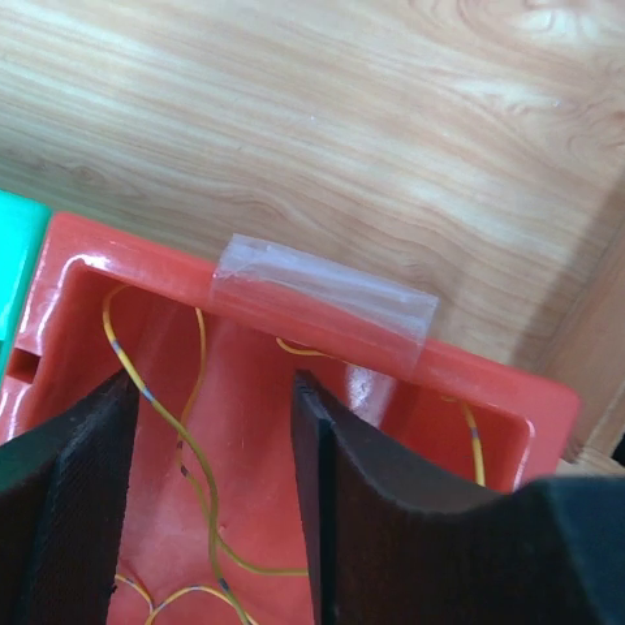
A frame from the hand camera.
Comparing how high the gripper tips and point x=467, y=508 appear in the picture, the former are higher.
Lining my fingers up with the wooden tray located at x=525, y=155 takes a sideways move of 10.1 centimetres right.
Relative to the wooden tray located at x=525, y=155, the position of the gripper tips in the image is lower.
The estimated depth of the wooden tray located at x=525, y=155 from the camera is 18.5 centimetres.
